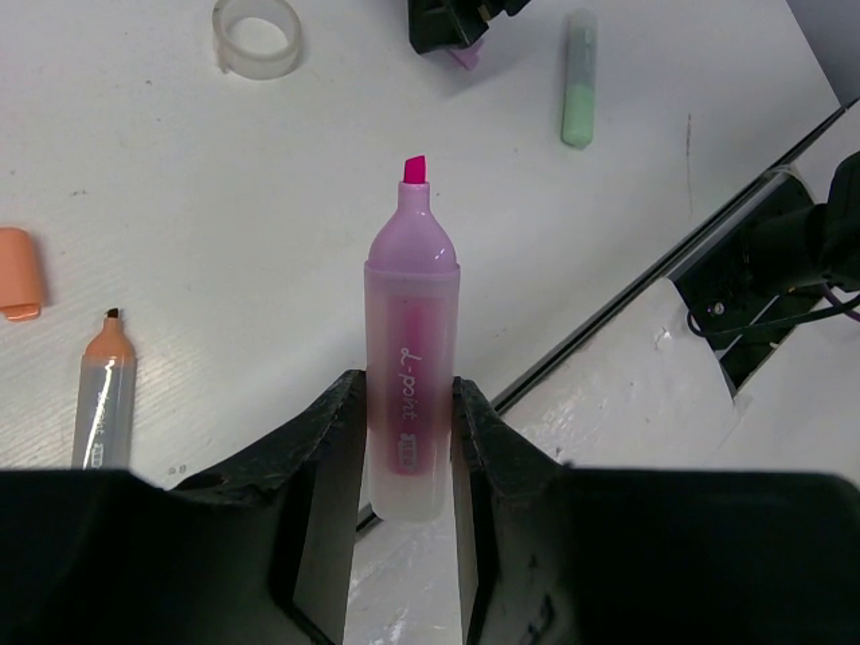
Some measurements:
The width of the pink marker @ (410,268) is two centimetres.
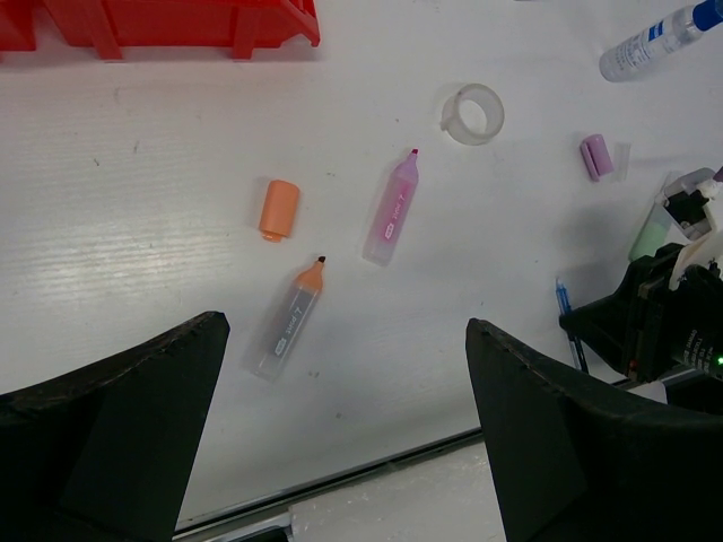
The width of the orange cap @ (282,194) is two centimetres.
